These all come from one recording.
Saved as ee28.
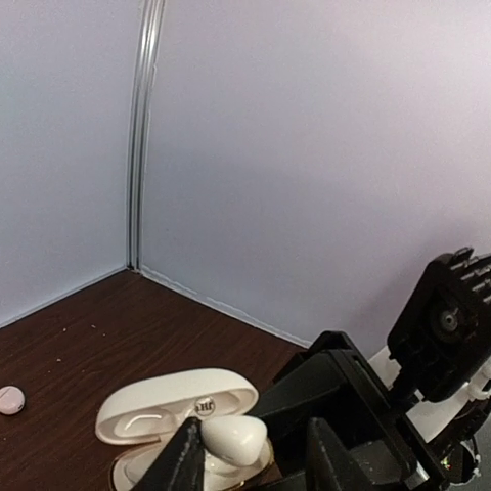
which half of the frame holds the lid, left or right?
left
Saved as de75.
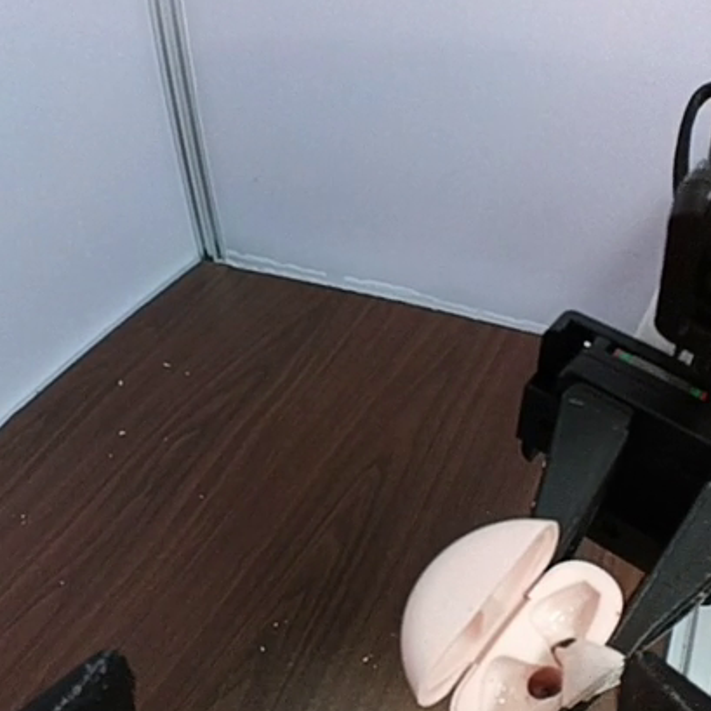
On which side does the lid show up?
right
